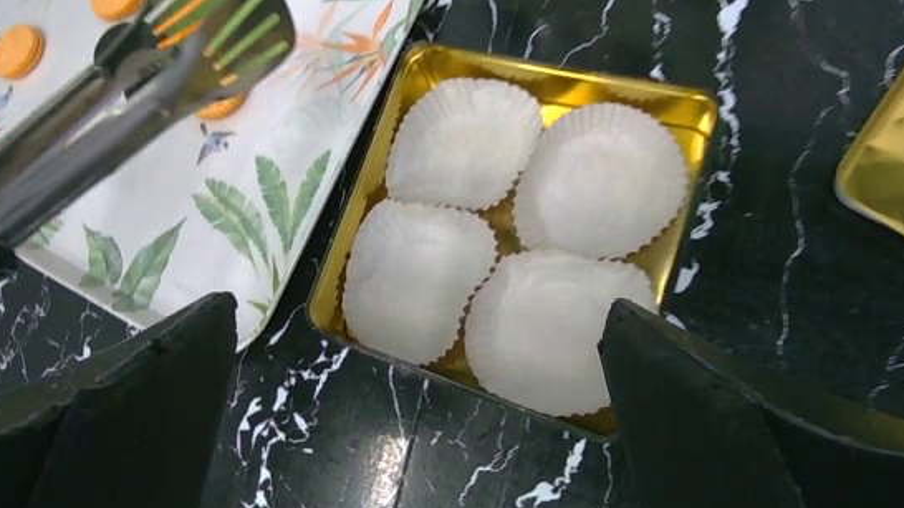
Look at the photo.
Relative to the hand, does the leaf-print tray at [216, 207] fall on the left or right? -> left
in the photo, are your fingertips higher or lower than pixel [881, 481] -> higher
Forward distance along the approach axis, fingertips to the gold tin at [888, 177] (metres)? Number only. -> 0.140
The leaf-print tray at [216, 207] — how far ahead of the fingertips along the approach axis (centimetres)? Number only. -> 21.0
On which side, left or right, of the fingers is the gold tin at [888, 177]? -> right
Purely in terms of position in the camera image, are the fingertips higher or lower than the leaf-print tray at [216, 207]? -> lower
